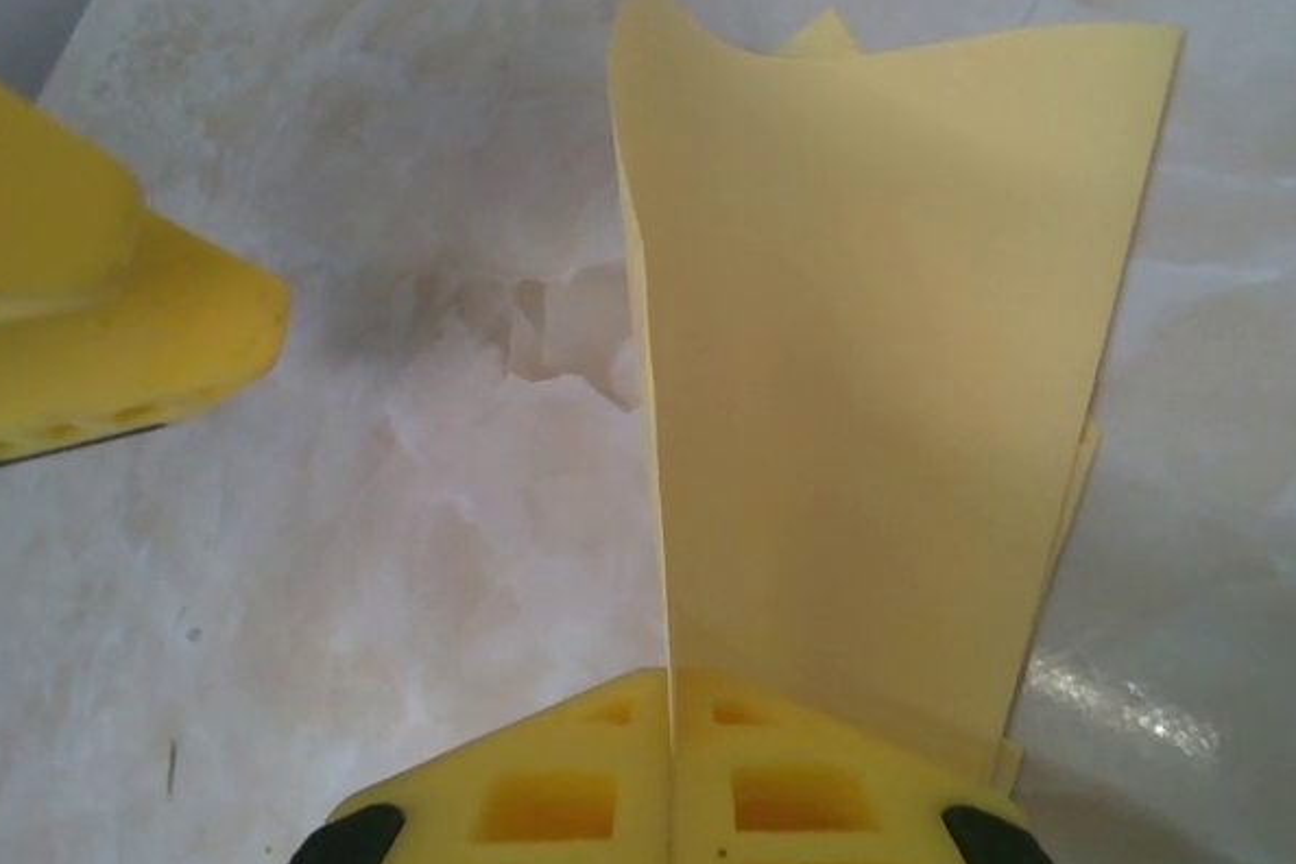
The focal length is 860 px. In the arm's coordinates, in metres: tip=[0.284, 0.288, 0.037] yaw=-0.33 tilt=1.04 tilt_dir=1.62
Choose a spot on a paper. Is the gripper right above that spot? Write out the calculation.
Paper: at (880, 243)
Where the gripper would land: (796, 733)
Gap right in the image ≈ 0.023 m
Gap up in the image ≈ 0.067 m
Image right, in the arm's axes = (cos(yaw), sin(yaw)) = (cos(-0.33), sin(-0.33)) = (0.946, -0.324)
Image up, in the arm's axes = (-sin(yaw), cos(yaw)) = (0.324, 0.946)
Move = gap right * image right + gap up * image up = 0.023 * (0.946, -0.324) + 0.067 * (0.324, 0.946) = (0.043, 0.056) m
New position = tip + move = (0.284, 0.288) + (0.043, 0.056) = (0.327, 0.344) m
Length of the move = sqrt(0.043^2 + 0.056^2) = 0.071 m
Lined up (within 0.02 m)? 0.071 >= 0.02, so no
